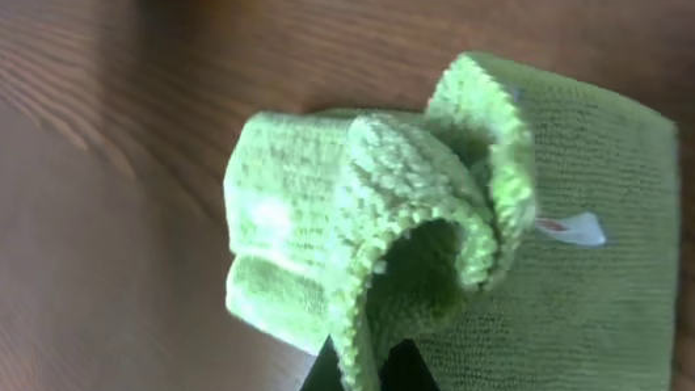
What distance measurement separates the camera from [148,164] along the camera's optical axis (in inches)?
10.97

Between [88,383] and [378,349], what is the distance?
0.27m

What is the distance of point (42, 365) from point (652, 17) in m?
0.40

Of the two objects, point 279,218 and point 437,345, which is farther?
point 279,218

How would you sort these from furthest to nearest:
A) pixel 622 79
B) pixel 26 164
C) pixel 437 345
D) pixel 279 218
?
pixel 26 164
pixel 279 218
pixel 622 79
pixel 437 345

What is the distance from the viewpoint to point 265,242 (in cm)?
19.6

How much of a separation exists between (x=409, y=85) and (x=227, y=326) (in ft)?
0.50

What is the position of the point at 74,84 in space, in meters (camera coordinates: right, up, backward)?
(-0.214, 0.087, -0.339)

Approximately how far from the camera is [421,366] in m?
0.07

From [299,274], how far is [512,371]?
3.68 inches

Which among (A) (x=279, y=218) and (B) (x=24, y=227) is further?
(B) (x=24, y=227)

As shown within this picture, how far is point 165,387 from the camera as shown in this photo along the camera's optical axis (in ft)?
0.79

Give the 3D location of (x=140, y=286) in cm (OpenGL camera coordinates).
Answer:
(-12.5, -5.5, -26.3)

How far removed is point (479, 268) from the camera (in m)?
0.08

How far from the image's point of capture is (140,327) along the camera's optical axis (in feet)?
0.84

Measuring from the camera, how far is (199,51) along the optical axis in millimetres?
273

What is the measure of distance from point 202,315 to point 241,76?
137 mm

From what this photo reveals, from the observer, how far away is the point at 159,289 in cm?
25.5

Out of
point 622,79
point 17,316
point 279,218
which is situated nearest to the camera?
point 622,79

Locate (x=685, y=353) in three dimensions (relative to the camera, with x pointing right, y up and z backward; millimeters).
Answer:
(110, -51, -134)

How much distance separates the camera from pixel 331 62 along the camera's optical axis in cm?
22.2

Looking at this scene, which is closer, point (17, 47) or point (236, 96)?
point (236, 96)

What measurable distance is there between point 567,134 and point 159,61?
270 millimetres
